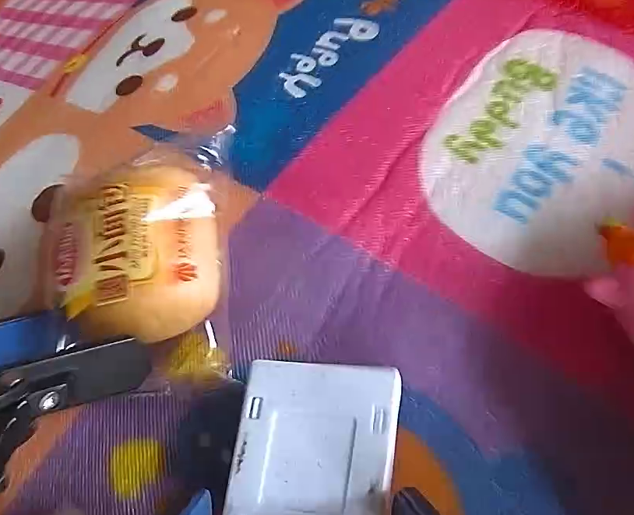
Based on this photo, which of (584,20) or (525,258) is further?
(584,20)

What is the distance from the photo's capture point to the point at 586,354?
0.186 metres

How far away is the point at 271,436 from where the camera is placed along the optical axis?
142mm

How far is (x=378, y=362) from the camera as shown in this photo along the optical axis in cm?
19.6

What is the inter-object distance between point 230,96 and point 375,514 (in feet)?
0.694

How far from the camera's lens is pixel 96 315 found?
0.173 metres

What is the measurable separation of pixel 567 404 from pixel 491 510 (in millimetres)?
45

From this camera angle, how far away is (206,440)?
190 millimetres

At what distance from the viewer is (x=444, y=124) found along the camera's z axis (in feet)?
0.807

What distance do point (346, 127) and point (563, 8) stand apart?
15.0 centimetres

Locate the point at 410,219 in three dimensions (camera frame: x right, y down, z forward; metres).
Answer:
(0.036, -0.015, 0.223)

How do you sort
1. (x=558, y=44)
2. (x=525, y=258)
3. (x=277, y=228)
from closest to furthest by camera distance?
(x=525, y=258) → (x=277, y=228) → (x=558, y=44)

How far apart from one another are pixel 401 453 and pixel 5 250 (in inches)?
8.04

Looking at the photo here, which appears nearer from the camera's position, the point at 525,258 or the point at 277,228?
the point at 525,258

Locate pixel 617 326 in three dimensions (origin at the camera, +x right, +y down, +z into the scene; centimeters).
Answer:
(10.8, 2.1, 18.9)

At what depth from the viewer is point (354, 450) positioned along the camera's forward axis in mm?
137

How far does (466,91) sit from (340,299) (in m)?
0.119

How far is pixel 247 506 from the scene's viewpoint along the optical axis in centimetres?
13.2

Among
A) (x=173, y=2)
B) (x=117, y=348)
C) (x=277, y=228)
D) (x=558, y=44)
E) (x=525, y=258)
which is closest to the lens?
(x=117, y=348)

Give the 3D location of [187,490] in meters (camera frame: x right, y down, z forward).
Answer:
(-0.044, 0.078, 0.182)

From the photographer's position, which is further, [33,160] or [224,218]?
[33,160]

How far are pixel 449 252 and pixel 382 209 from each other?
3.2cm

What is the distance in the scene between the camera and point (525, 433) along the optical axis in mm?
175
